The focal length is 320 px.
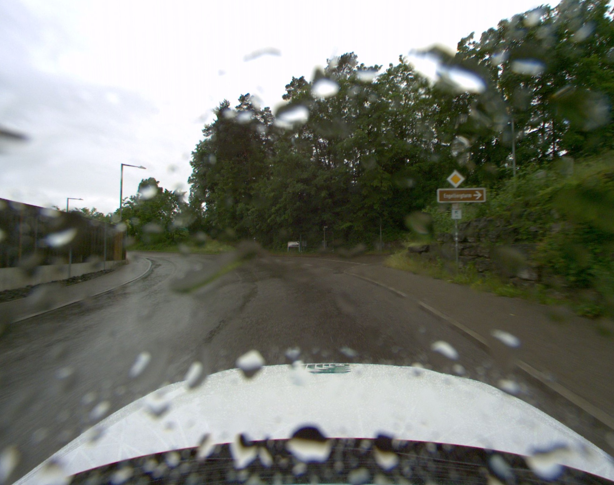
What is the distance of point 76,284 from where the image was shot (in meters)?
11.8

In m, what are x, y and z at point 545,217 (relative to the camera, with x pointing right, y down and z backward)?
(5.53, -0.59, -7.33)

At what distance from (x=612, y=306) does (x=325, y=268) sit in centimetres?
1284

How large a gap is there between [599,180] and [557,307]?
2.49 m

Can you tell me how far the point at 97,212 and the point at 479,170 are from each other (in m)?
25.8

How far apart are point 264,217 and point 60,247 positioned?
26090 mm

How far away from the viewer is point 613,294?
489 centimetres

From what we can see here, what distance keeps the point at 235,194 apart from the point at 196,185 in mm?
13992

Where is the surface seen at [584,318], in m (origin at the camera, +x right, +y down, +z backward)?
(4.66, 1.25, -5.29)

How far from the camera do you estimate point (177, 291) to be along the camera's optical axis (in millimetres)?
10468

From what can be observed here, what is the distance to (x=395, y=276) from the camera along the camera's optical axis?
11.9 m

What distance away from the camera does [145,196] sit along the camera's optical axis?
5830 cm

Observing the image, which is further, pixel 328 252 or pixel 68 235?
pixel 328 252

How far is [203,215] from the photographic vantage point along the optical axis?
5697cm

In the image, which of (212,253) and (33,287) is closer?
(33,287)

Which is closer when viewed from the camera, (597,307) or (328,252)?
(597,307)

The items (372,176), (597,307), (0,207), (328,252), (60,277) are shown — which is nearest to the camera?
(597,307)

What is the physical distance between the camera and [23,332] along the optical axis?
10506mm

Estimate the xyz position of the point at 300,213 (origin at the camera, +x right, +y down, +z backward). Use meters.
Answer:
(-0.54, -2.67, -30.23)

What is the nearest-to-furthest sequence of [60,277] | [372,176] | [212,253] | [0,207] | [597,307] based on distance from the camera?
[597,307]
[0,207]
[60,277]
[372,176]
[212,253]

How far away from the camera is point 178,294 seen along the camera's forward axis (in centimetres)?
980

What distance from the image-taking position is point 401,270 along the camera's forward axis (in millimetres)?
13836

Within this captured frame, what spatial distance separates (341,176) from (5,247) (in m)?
24.4
